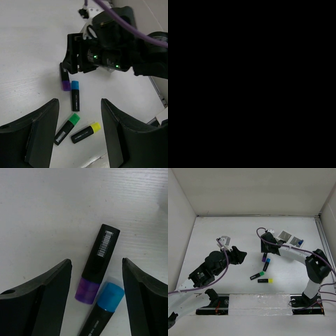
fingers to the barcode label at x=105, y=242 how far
1.8 in
